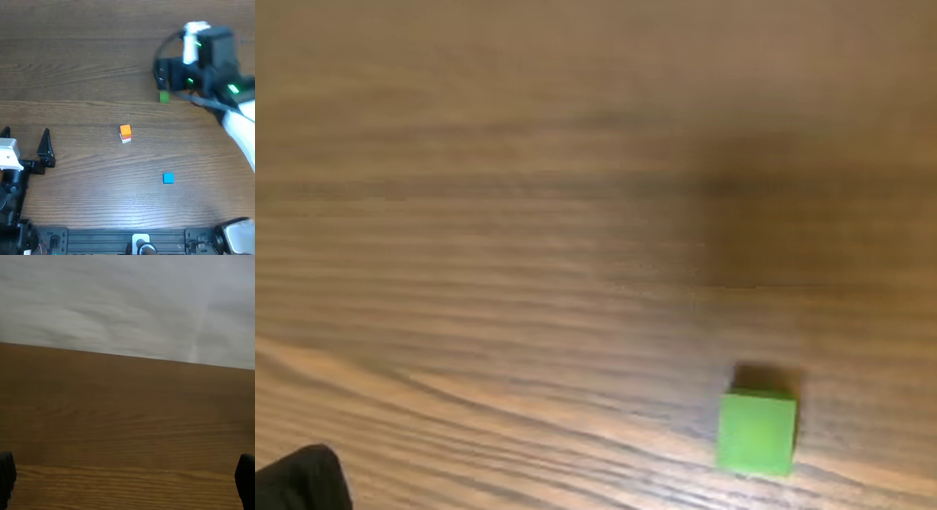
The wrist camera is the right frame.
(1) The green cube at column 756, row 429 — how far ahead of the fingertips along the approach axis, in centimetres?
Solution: 11.5 cm
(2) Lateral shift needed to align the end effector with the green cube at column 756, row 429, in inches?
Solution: right by 1.2 in
